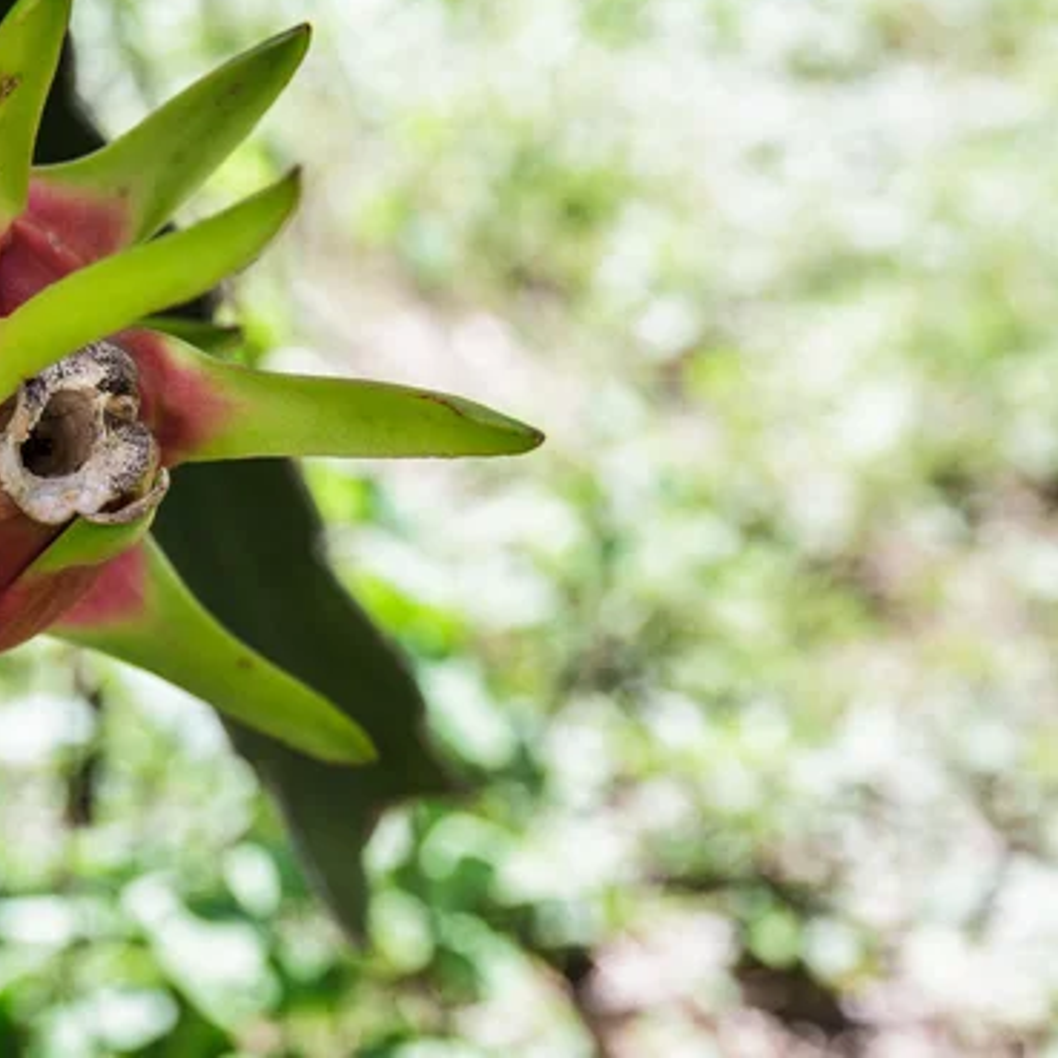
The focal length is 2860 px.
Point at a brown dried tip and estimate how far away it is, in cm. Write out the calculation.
Position in the image: (81, 442)
Endpoints: (78, 514), (84, 348)
Apparent span = √((84 - 78)² + (514 - 348)²) = 166 px
Physical span ≈ 2.3 cm
Depth = focal length × physical span / apparent span = 2860 × 2.3 / 166 = 39.6 cm
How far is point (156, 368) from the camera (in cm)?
41.3
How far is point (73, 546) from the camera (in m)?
0.396
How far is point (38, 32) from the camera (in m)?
0.401
